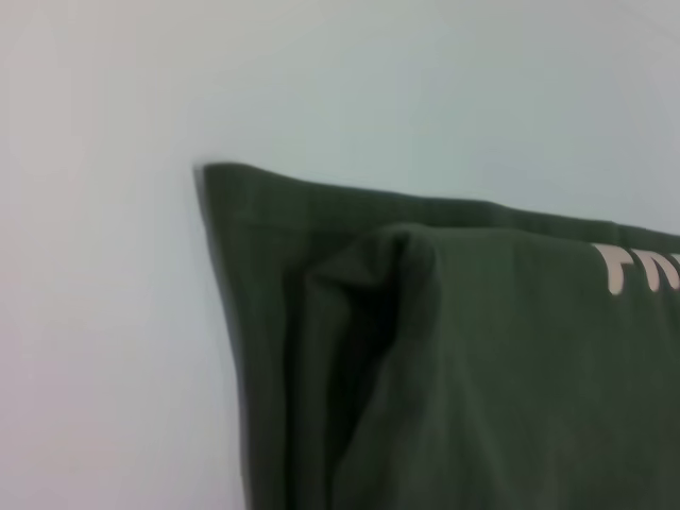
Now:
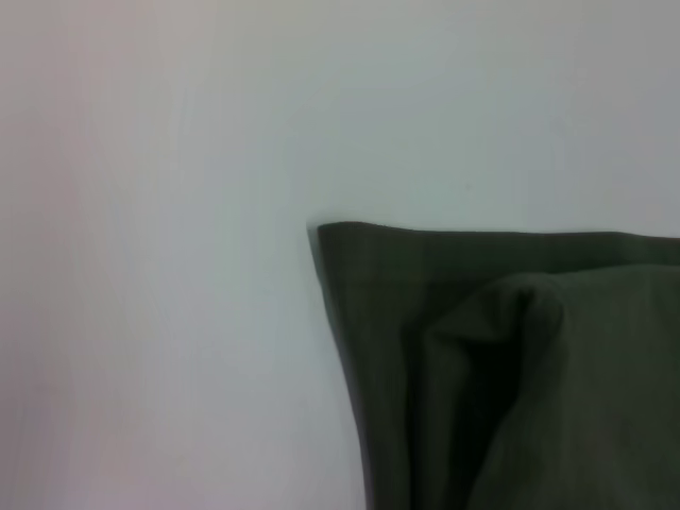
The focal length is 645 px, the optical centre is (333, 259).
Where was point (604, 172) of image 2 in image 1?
[478, 147]
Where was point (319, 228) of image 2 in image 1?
[204, 168]
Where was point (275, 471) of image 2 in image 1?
[147, 402]
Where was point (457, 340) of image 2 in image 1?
[336, 284]
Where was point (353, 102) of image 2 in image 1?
[244, 48]
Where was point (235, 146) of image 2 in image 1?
[118, 74]
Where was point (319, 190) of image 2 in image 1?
[206, 130]
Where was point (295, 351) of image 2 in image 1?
[174, 285]
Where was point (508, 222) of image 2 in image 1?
[389, 183]
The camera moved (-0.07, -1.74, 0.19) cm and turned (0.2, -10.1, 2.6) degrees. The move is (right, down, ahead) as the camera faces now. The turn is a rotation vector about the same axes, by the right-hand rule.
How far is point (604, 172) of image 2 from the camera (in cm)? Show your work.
In image 1: (478, 147)
Lens distortion: small
Corrected for the turn = (478, 147) rotated by (-0.2, 10.1, -2.6) degrees = (598, 133)
Shift in y = 133 − 172 = -39 px
Pixels from centre = 133 − 259 = -126 px
Depth = (focal length × move down − pixels from centre × move ahead) ÷ shift = (645 × (-1.74) − (-126) × 0.19) ÷ (-39) = (-1122.3 − (-23.94)) ÷ (-39) = -1098.36 ÷ (-39) = 28.2 cm
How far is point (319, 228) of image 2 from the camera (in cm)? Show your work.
In image 1: (204, 168)
Lens distortion: small
Corrected for the turn = (204, 168) rotated by (-0.2, 10.1, -2.6) degrees = (316, 175)
Shift in y = 175 − 228 = -53 px
Pixels from centre = 175 − 259 = -84 px
Depth = (focal length × move down − pixels from centre × move ahead) ÷ shift = (645 × (-1.74) − (-84) × 0.19) ÷ (-53) = (-1122.3 − (-15.96)) ÷ (-53) = -1106.34 ÷ (-53) = 20.9 cm
